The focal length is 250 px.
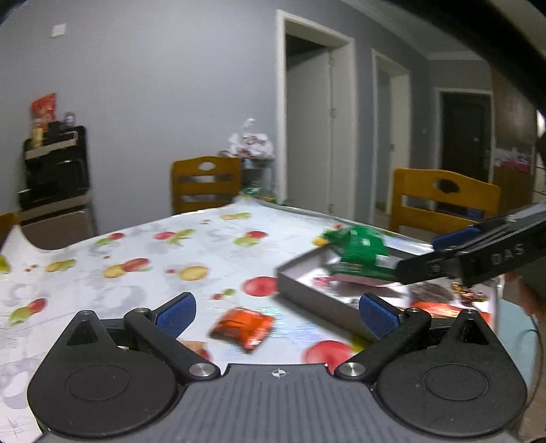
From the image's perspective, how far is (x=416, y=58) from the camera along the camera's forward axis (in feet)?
8.721

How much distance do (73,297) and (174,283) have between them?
0.641 ft

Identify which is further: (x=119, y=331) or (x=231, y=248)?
(x=231, y=248)

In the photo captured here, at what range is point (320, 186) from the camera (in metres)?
2.744

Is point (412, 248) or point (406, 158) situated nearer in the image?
point (412, 248)

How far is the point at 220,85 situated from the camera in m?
1.411

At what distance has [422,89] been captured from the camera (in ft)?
9.460

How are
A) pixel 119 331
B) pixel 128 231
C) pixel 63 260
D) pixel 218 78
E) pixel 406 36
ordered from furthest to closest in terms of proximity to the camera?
pixel 406 36 → pixel 218 78 → pixel 128 231 → pixel 63 260 → pixel 119 331

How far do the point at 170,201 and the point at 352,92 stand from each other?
1935 mm

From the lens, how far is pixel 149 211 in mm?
1385

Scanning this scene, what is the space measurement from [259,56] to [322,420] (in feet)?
6.421

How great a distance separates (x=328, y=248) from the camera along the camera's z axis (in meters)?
0.437

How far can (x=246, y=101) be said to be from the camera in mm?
1552

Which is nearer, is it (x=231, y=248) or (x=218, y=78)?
(x=231, y=248)

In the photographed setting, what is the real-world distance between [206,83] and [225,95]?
150mm

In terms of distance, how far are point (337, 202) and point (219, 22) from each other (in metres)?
2.062

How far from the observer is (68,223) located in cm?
80.5

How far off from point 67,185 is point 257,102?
1.305 meters

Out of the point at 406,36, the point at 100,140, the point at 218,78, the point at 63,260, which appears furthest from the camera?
the point at 406,36

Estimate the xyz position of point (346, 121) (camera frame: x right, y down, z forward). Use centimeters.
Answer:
(66.0, -110.3, 229.8)

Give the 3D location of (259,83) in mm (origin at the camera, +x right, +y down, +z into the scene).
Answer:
(-143, -1049, 1568)

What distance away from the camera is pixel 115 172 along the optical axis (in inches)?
46.88

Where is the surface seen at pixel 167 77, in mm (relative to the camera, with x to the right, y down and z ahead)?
(-666, -926, 1198)
